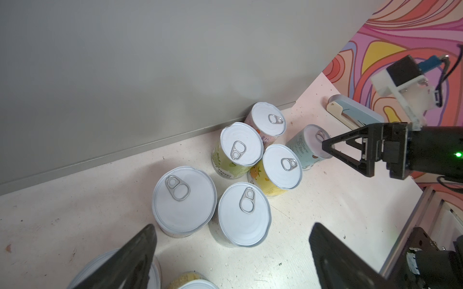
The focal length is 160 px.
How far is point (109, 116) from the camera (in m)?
0.175
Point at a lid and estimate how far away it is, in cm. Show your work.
Position in the image: (244, 213)
Edges: (217, 214), (271, 214)
Apparent size = 271 - 217 = 54 px
Real size ≈ 7.4 cm
Distance from the camera = focal length * real size / apparent size = 160 * 7.4 / 54 = 21.9 cm
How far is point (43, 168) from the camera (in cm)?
18.7
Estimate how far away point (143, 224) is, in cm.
21.8
